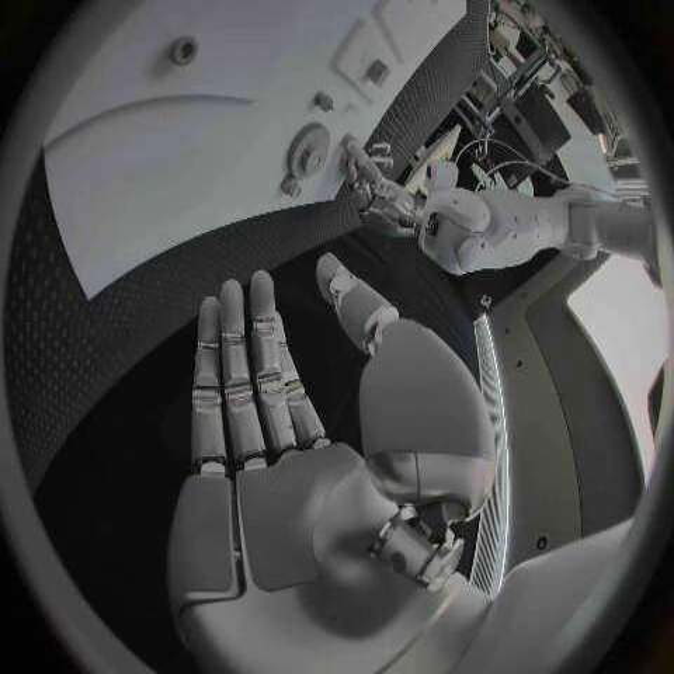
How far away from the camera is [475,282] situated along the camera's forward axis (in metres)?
2.275

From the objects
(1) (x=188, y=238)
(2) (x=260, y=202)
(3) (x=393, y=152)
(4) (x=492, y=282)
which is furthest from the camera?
(4) (x=492, y=282)

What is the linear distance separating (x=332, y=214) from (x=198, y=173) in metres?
0.342

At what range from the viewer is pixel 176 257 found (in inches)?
5.76

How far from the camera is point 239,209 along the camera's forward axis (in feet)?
0.584

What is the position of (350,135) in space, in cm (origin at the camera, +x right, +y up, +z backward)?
(2.7, 23.5, -21.6)

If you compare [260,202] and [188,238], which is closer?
[188,238]

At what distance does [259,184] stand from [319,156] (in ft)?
0.245

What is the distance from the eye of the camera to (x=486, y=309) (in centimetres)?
228.4

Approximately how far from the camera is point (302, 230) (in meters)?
0.354

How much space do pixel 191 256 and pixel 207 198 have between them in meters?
0.060

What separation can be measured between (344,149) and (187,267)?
9.65 inches

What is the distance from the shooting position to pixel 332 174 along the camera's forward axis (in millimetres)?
272

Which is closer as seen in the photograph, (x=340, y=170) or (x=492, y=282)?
(x=340, y=170)

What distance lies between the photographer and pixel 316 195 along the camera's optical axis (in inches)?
11.45

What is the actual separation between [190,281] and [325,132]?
8.29 inches

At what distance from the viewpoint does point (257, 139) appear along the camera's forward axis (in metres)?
0.127

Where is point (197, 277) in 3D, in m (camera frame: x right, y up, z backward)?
(-0.166, 0.058, -0.194)

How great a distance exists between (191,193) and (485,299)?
3.263 metres

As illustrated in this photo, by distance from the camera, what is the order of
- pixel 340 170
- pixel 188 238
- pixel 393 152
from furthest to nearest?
pixel 393 152 > pixel 340 170 > pixel 188 238

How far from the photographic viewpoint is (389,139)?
0.307 meters

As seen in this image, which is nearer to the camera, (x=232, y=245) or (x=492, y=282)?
(x=232, y=245)

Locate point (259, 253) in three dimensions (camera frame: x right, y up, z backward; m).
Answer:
(-0.119, 0.109, -0.285)
